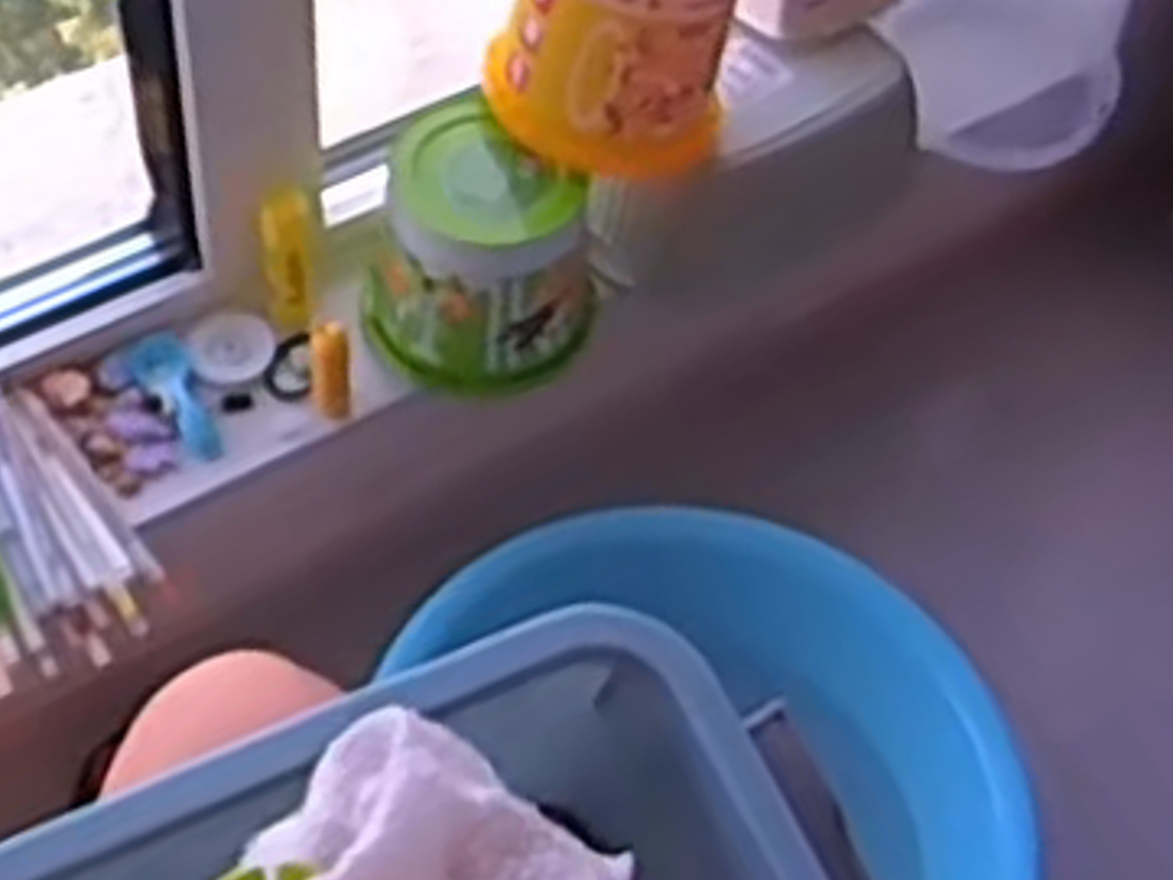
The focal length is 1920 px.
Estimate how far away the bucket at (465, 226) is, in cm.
112.1
